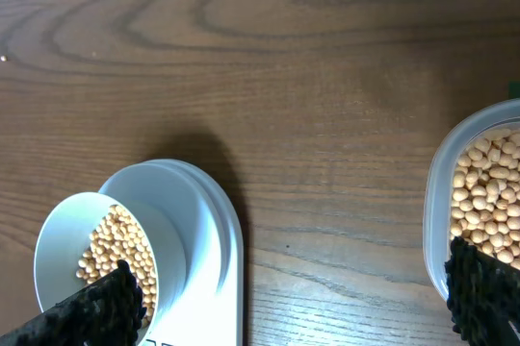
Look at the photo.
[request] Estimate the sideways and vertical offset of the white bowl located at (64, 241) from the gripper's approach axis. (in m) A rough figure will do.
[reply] 0.17 m left / 0.08 m down.
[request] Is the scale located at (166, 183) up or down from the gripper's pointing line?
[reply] Down.
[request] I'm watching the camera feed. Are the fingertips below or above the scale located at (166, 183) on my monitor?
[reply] Below.
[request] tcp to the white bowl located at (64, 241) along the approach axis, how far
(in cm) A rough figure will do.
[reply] 13 cm.
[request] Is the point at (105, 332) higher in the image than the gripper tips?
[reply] No.
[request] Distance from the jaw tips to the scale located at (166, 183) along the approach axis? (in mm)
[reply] 151 mm.
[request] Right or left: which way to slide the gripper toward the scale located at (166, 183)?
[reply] Left.
